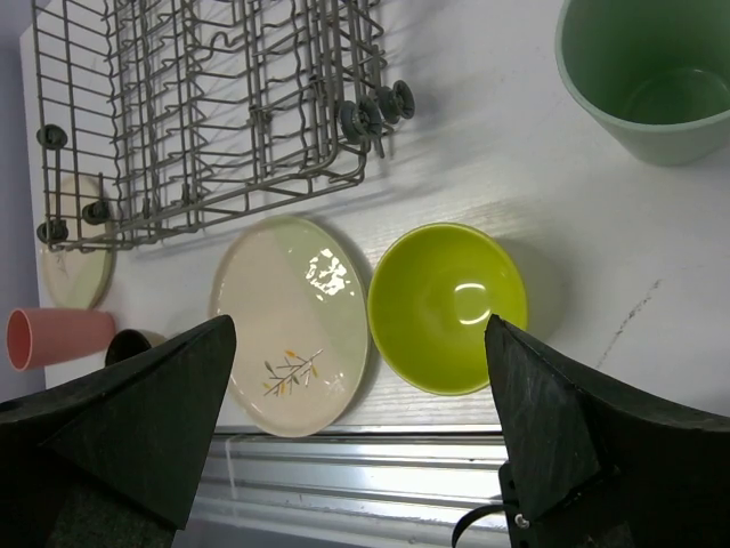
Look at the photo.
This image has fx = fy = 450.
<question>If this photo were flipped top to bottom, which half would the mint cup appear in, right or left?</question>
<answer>Right</answer>
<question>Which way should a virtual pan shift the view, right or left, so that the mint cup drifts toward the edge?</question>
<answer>Left</answer>
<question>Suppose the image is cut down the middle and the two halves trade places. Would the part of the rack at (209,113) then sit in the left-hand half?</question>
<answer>No</answer>
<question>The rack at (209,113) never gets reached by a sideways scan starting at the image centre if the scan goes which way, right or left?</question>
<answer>Right</answer>
